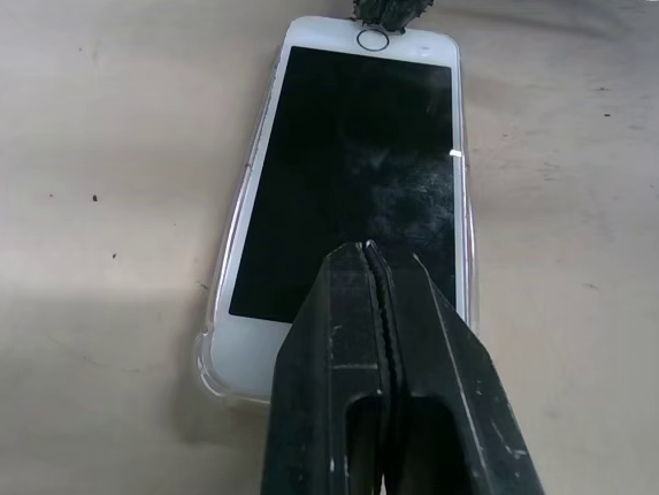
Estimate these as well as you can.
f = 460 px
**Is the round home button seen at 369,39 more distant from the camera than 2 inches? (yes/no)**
yes

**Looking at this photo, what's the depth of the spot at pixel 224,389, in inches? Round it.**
4 inches

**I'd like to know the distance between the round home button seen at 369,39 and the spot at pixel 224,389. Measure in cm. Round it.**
11 centimeters

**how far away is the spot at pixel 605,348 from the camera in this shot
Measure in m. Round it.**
0.11 meters

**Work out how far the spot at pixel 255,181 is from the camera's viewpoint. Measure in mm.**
117 millimeters

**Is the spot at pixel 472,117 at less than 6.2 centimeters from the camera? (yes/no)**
no

